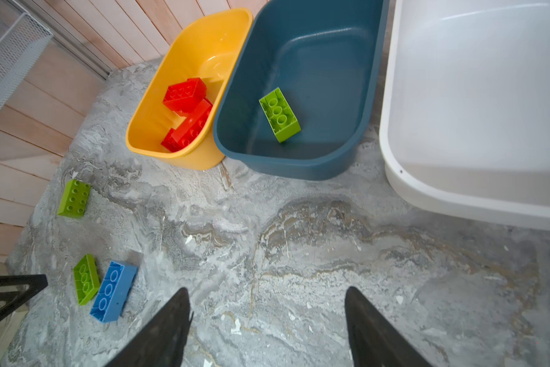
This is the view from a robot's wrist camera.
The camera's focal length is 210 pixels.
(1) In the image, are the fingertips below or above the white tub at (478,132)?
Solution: below
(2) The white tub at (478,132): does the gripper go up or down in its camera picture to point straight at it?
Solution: up
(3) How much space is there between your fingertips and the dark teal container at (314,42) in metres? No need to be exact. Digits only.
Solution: 0.35
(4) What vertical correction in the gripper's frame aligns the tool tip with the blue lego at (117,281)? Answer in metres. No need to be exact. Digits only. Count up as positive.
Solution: -0.14
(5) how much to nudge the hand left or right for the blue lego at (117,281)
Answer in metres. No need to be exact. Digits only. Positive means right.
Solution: -0.20
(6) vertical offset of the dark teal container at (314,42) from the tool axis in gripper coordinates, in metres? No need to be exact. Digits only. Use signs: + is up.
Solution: 0.13
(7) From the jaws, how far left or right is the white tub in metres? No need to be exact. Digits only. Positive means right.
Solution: 0.20
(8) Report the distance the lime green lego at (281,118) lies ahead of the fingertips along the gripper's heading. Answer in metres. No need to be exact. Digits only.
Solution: 0.21
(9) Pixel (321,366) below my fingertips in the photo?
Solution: yes
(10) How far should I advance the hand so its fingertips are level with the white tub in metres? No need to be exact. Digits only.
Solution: 0.13
